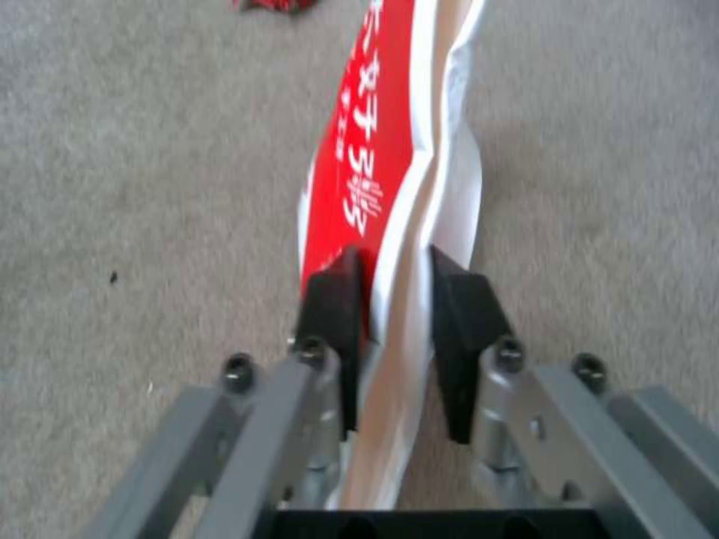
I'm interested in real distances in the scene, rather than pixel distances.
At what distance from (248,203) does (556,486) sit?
192mm

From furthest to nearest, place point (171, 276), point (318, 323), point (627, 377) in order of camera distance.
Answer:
point (171, 276) > point (627, 377) > point (318, 323)

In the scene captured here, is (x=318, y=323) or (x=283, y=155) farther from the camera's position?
(x=283, y=155)

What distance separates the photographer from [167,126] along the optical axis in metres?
0.255

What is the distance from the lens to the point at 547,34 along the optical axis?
9.81 inches

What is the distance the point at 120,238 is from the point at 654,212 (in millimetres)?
300

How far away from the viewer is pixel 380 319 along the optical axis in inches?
4.57

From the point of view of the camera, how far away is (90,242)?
221 millimetres

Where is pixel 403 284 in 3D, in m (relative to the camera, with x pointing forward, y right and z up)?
(0.117, 0.014, -0.003)

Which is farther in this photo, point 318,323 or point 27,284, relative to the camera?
point 27,284

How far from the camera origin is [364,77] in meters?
0.126

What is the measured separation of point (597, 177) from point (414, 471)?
155mm

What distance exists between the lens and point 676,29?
23.8 cm

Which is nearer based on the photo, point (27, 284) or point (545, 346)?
point (545, 346)

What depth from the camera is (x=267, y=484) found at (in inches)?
2.29

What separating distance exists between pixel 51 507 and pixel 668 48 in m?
0.391

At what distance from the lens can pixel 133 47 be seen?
300 millimetres

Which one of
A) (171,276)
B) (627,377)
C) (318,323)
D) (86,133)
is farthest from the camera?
(86,133)

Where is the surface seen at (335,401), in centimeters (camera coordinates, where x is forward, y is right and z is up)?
(8.8, -0.6, -2.4)

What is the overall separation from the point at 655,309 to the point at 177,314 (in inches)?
9.29

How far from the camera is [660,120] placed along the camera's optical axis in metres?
0.209

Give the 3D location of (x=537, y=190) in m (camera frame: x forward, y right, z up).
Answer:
(0.200, 0.098, 0.033)

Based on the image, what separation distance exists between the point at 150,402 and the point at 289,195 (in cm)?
11.0
